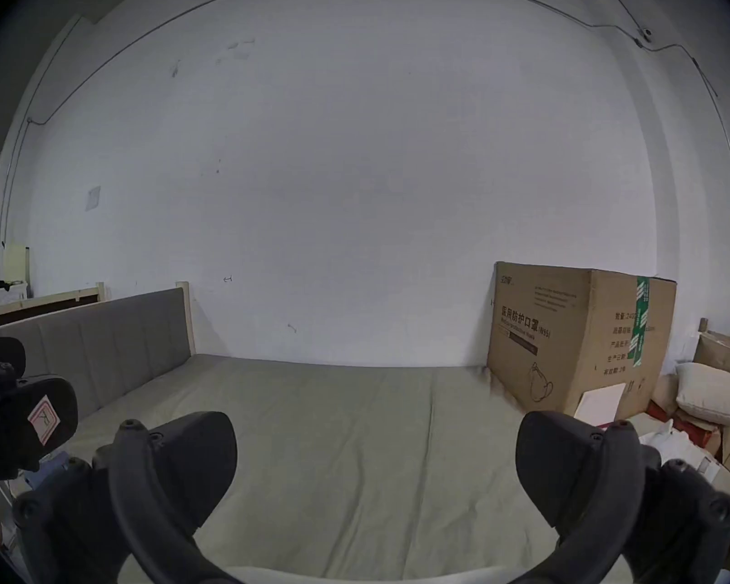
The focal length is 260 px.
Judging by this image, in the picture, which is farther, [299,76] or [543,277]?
[299,76]

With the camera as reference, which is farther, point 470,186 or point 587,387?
point 470,186

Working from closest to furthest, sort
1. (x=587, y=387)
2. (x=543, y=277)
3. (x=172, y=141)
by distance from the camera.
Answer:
1. (x=587, y=387)
2. (x=543, y=277)
3. (x=172, y=141)

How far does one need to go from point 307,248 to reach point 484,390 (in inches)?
36.75

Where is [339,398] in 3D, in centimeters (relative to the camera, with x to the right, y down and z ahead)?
(-9.0, 37.1, 84.6)

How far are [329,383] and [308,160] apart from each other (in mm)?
955

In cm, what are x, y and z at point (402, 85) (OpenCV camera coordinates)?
(17.2, -99.6, 97.4)

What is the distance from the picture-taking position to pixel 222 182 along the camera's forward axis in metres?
1.076

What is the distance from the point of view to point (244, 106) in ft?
3.338

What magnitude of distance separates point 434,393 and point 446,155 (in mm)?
1003

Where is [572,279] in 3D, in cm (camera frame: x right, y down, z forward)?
(56.3, -3.7, 55.4)

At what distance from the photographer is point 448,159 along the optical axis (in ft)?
3.330

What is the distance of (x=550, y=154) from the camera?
967 millimetres

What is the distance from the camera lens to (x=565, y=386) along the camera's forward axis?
1.773 feet

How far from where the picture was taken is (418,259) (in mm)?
1084

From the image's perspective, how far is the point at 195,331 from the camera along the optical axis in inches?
46.30

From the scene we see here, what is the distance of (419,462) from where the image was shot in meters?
0.526

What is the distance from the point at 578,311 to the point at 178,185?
1781mm

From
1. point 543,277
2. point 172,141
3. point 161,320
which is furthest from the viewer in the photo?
point 172,141

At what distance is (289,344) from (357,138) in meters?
0.992

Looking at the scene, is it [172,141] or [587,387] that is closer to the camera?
[587,387]

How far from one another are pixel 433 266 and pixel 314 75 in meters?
1.129

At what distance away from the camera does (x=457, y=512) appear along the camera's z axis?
1.190 ft
